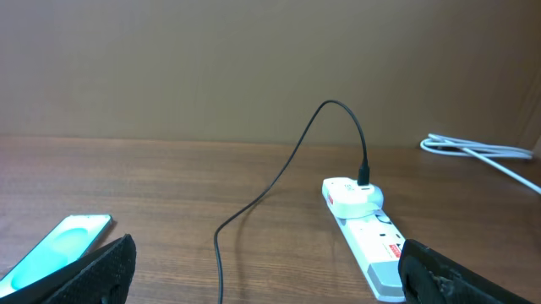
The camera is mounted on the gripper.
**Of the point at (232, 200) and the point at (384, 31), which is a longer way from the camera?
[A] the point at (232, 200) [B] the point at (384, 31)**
[B]

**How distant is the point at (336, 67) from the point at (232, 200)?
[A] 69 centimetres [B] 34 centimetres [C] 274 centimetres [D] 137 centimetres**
[B]

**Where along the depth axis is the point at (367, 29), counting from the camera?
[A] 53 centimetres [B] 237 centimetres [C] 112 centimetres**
[A]

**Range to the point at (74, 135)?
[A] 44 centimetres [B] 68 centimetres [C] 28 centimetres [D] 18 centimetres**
[B]

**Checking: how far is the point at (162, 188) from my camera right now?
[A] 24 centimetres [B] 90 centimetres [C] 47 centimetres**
[C]

